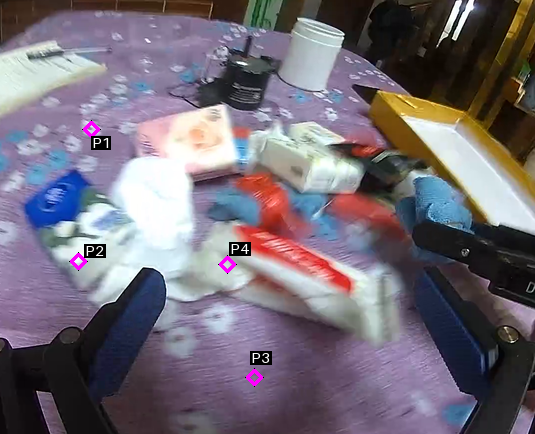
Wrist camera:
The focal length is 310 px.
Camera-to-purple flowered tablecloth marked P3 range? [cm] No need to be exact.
15 cm
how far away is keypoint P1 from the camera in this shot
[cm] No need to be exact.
26 cm
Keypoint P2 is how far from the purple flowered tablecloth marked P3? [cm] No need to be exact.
11 cm
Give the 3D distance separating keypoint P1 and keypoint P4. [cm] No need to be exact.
20 cm
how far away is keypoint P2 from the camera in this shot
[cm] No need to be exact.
15 cm
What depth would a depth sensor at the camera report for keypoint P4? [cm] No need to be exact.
17 cm
